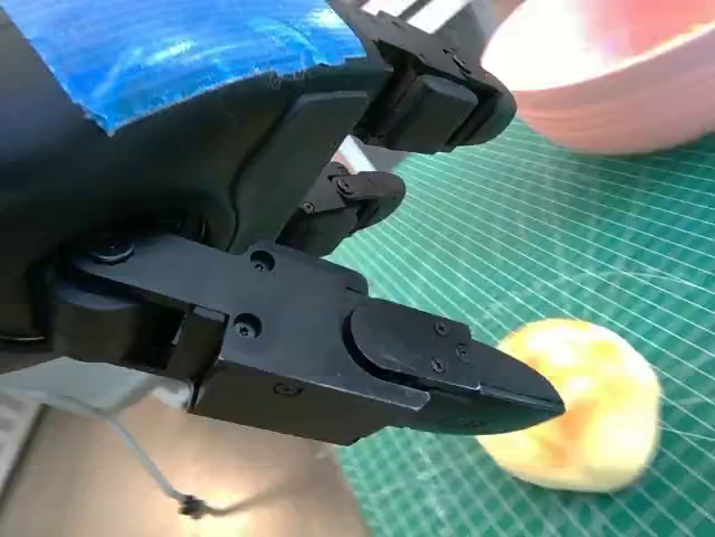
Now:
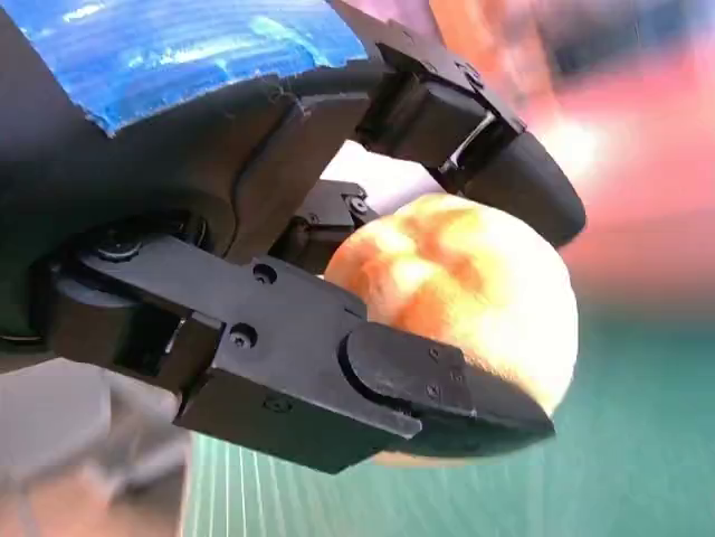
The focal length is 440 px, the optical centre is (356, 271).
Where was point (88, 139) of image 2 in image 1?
on the gripper
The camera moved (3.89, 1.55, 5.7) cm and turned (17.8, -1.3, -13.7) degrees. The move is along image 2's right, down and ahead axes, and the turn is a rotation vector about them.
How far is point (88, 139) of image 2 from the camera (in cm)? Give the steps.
Same point in image 1: it moves with the camera, so can't triangulate
Depth by eye ≈ 5.1 cm
